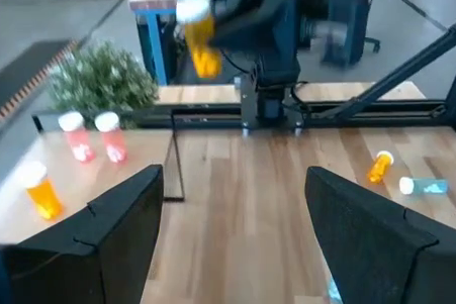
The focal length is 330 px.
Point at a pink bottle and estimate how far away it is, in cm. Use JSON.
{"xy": [71, 120], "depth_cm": 39.2}
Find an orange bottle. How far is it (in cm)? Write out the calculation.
Location: (383, 162)
Edges: (370, 180), (389, 152)
Span in pixels = √((389 - 370)² + (180 - 152)²) = 34 px
True span ≈ 5.9 cm
Distance from the camera = focal length · true span / span in pixels = 330 · 5.9 / 34 = 57.3 cm
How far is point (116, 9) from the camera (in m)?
4.02
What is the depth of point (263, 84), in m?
0.63
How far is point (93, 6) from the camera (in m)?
4.18
